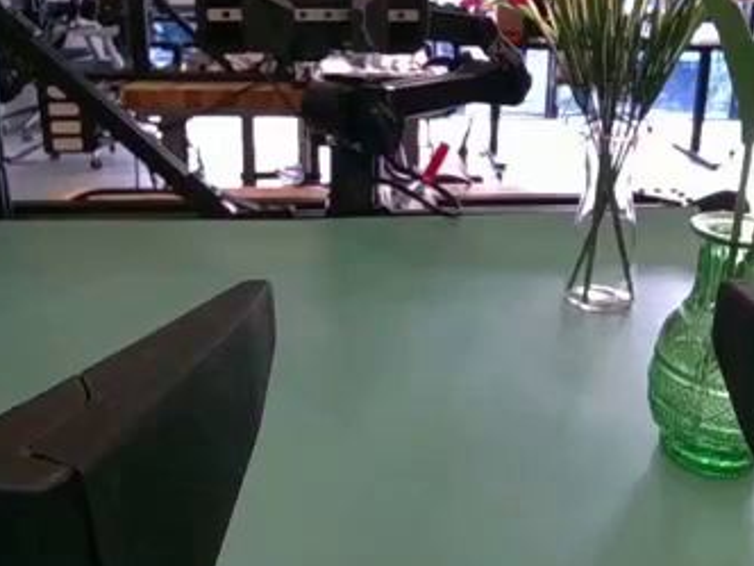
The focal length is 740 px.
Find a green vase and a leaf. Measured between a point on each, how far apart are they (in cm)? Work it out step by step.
Green vase: pixel (702, 439), depth ≈ 38.1 cm
Leaf: pixel (743, 55), depth ≈ 32.6 cm
Difference in the image plane ≈ 18.8 cm
Depth difference = 38.1 - 32.6 = 5.5 cm
Total distance = √(difference in the image plane² + depth difference²) = √(18.8² + 5.5²) = 19.6 cm
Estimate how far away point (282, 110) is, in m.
1.812
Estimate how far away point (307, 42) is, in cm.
60.9
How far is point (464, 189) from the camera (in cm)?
88.0
